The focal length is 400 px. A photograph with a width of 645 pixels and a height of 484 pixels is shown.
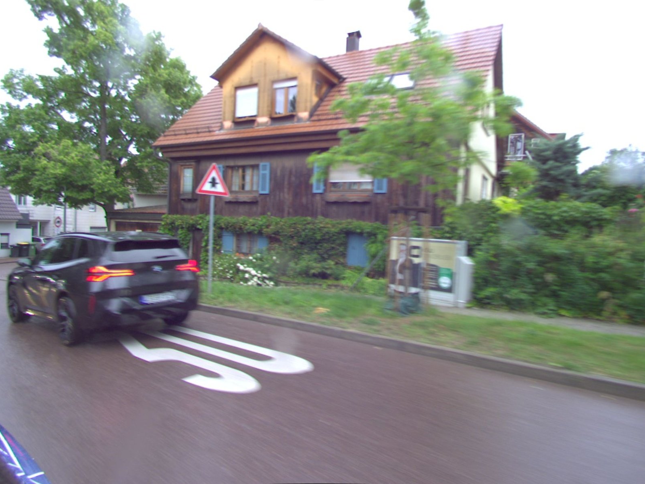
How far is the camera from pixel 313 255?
46.2ft

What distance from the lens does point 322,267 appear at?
12.6 m

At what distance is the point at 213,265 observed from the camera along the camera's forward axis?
6143 mm

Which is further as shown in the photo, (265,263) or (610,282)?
(265,263)

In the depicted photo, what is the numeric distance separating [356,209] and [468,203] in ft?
11.6

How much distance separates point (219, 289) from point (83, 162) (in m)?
15.2

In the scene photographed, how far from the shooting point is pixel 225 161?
16.2m

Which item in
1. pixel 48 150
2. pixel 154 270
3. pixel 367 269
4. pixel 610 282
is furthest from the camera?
pixel 48 150

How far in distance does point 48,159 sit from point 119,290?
19.5 meters

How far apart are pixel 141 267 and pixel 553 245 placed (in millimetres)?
8001

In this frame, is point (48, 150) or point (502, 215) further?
point (48, 150)

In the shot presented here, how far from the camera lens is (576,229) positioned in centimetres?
1032

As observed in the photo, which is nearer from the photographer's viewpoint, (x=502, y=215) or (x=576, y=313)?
(x=576, y=313)

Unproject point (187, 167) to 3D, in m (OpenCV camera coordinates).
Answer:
(-5.71, -3.07, 16.99)

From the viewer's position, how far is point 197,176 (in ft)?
55.4

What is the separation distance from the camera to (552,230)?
10.7m

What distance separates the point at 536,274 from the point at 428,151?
411 cm

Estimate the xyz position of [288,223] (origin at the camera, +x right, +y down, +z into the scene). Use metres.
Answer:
(-1.23, -0.63, 14.28)

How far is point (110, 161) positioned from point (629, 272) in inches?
986

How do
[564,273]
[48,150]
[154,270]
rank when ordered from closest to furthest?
[154,270]
[564,273]
[48,150]

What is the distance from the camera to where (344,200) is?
1342 centimetres

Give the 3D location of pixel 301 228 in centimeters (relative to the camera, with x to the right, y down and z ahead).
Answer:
(-75, -46, 1405)

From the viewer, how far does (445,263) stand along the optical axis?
9441 millimetres
